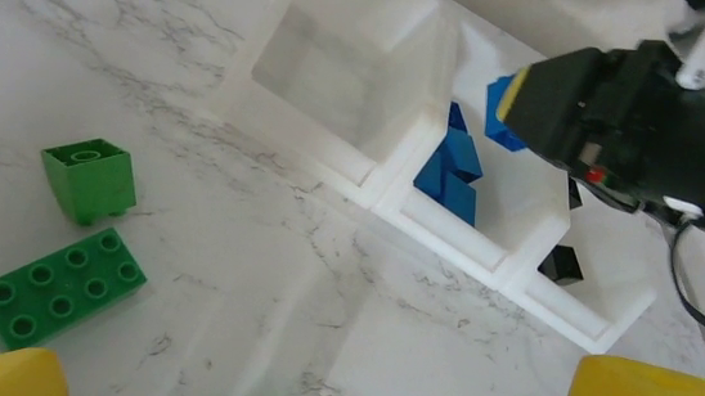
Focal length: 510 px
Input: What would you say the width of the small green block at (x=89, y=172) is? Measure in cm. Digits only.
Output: 3.8
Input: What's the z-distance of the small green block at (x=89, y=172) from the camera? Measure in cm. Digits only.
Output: 23.3
